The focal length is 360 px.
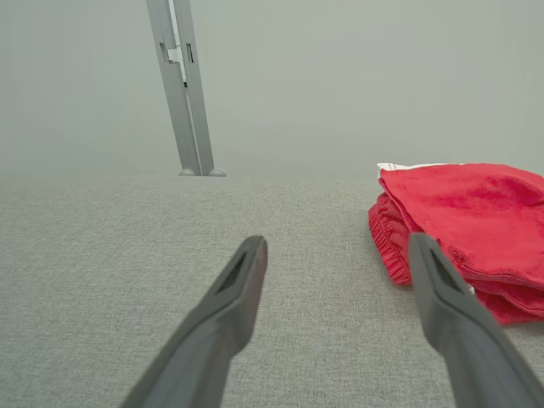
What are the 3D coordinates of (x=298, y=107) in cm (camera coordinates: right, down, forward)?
(5.8, -20.1, 75.9)

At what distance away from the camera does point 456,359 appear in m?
0.068

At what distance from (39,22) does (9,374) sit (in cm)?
75.1

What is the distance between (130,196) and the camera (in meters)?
0.442

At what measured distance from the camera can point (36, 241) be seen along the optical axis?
1.194 feet

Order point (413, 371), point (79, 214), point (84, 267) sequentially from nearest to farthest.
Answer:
point (413, 371) → point (84, 267) → point (79, 214)

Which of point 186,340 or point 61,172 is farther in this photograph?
point 61,172

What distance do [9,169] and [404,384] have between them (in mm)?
1012

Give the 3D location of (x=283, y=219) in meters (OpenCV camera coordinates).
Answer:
(0.013, 0.017, 0.369)

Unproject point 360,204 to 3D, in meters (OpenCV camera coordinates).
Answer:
(0.100, 0.000, 0.399)

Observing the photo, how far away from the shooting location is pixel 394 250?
275 millimetres

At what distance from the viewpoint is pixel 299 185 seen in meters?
0.457

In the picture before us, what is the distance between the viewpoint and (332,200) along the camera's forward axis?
1.342 ft

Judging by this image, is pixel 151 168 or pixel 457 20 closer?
pixel 457 20

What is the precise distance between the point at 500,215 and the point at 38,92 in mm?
911

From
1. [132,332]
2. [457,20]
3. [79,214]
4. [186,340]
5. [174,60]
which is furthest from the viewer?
[174,60]

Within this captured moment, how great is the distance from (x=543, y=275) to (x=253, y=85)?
0.650 metres

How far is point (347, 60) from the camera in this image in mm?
702

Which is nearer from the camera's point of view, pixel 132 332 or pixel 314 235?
pixel 132 332

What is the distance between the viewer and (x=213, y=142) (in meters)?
0.826

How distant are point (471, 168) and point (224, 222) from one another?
241mm

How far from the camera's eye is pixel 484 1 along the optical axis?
24.28 inches

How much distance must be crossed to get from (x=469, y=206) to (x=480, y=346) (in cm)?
24.3
